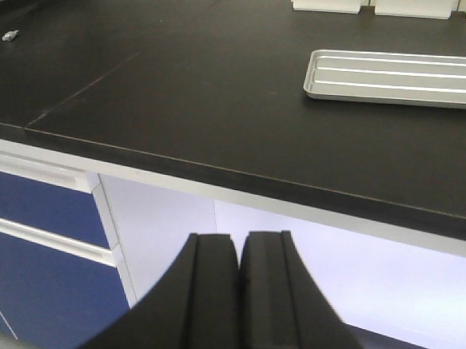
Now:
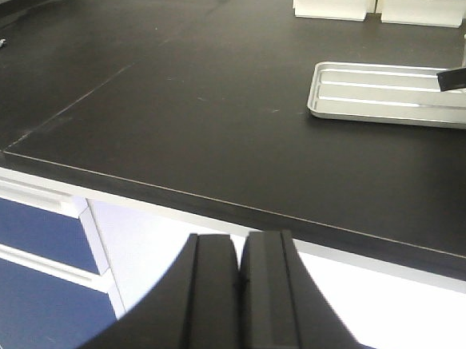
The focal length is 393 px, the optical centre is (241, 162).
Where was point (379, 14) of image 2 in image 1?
[373, 7]
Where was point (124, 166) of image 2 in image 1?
[136, 140]
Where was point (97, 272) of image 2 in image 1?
[108, 247]
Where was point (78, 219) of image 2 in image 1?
[91, 194]
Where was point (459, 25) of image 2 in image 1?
[448, 16]
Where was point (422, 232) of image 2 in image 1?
[403, 192]
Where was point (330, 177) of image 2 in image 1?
[323, 149]
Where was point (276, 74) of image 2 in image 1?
[275, 61]
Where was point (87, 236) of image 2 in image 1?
[99, 211]
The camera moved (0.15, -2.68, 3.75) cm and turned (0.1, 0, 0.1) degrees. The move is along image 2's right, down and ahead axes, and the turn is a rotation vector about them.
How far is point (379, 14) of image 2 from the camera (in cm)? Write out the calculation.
In image 1: (373, 7)
Lens distortion: small
Without the rotation = (373, 7) rotated by (-0.1, 0, -0.1) degrees = (373, 8)
Parallax in x = 373 - 379 = -6 px, too small to triangulate
Estimated depth ≈ 74.0 cm
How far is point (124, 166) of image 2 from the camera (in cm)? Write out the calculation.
In image 1: (136, 140)
Lens distortion: small
Without the rotation = (136, 140) rotated by (-0.1, 0, -0.1) degrees = (136, 141)
Parallax in y = 141 - 166 = -25 px
Pixels from centre = 141 - 162 = -21 px
Depth = (focal length * move down - pixels from centre * move ahead) / parallax = (393 * (-2.68) - (-21) * 3.75) / (-25) = (-1053.24 - (-78.75)) / (-25) = -974.49 / (-25) = 39.0 cm
